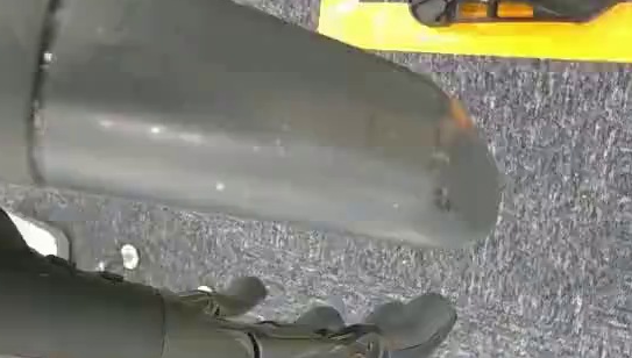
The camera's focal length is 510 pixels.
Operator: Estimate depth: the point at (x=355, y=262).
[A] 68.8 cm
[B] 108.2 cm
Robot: A
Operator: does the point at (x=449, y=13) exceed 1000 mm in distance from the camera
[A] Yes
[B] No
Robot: B
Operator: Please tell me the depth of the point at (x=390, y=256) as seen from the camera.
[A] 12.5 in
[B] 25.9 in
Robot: B
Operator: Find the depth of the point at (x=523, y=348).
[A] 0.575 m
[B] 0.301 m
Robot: A
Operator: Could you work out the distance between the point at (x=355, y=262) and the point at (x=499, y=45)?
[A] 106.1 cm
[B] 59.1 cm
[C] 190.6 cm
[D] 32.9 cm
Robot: D
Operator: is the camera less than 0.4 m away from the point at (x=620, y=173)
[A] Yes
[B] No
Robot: B
